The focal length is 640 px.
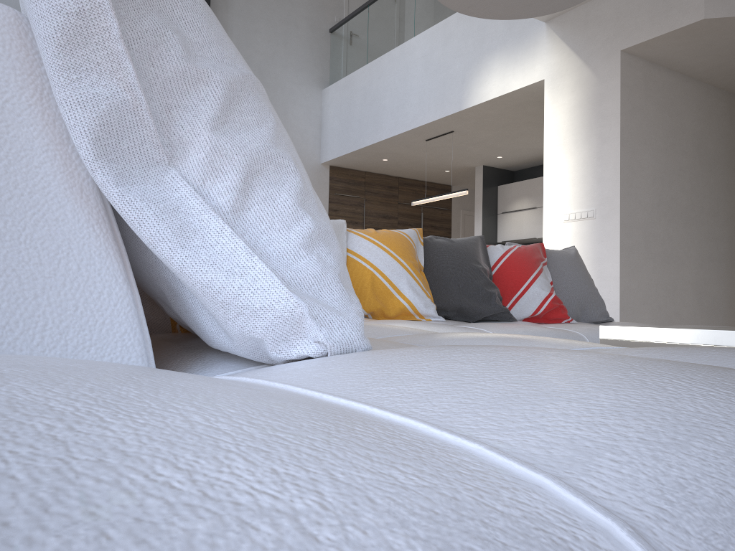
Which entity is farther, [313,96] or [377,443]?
[313,96]

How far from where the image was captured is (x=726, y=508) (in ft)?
0.68

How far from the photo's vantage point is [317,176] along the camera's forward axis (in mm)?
8867

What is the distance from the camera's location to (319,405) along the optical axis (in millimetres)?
287

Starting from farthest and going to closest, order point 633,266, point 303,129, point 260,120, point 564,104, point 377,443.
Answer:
point 303,129 > point 564,104 > point 633,266 > point 260,120 > point 377,443

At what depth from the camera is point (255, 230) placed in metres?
0.58

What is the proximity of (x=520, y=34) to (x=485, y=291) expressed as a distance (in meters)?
3.91

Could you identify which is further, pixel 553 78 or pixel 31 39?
pixel 553 78

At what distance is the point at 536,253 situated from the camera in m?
3.06

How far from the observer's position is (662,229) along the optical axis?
5.08 m

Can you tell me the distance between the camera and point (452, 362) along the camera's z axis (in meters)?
0.41

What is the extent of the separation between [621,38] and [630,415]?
5.27 metres

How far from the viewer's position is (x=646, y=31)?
4.68 meters

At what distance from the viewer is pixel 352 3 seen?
30.4 feet

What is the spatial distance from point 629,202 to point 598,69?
110 centimetres

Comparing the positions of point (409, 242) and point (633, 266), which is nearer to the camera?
point (409, 242)

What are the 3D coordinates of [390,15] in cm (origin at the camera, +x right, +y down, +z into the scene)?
(28, -318, 777)

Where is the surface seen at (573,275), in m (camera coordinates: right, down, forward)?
(1.02, 0.00, 3.17)

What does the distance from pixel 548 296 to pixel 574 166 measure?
2619mm

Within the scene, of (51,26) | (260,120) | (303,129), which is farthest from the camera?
(303,129)

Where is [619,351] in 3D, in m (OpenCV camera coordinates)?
(0.30, 0.09, 0.75)

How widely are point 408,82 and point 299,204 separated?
22.7 ft

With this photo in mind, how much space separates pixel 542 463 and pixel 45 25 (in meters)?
0.49
